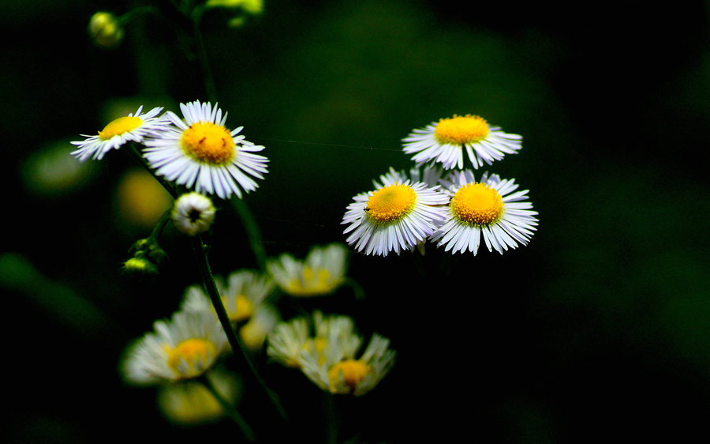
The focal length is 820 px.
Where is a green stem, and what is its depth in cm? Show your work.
Position in the image: (226, 319)
Edges: (192, 238), (285, 419)
Apparent size = √((285 - 192)² + (419 - 238)²) = 203 px
Actual size ≈ 2.7 cm
Distance = focal length · actual size / apparent size = 820 · 2.7 / 203 = 10.9 cm
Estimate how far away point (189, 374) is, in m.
0.132
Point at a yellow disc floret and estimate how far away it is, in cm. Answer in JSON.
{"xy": [461, 129], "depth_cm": 13.9}
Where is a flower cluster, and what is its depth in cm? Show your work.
Position in the image: (185, 148)
Edges: (73, 141), (266, 165)
Apparent size = √((266 - 73)² + (165 - 141)²) = 194 px
Actual size ≈ 2.8 cm
Distance = focal length · actual size / apparent size = 820 · 2.8 / 194 = 11.8 cm
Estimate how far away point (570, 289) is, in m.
0.201
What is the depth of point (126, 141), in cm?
11.7
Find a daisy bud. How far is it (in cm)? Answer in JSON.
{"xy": [193, 213], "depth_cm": 10.6}
